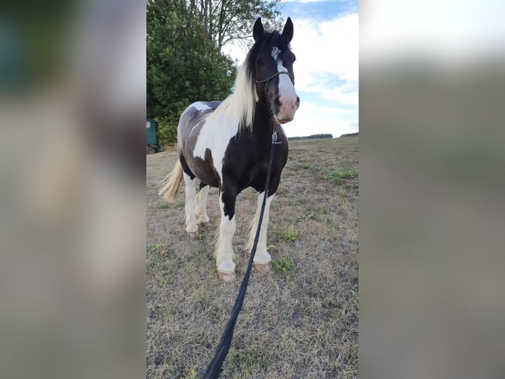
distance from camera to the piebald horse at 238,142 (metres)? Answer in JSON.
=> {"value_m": 1.8}
